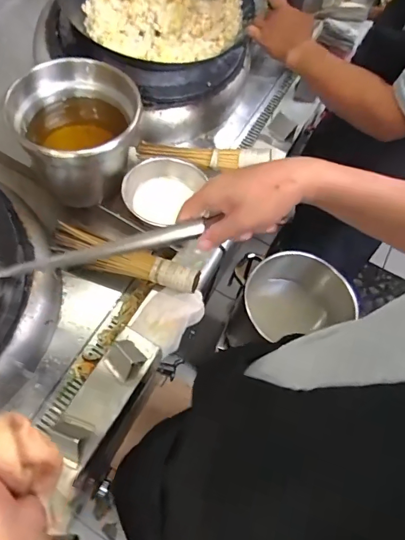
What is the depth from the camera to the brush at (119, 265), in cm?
79.5
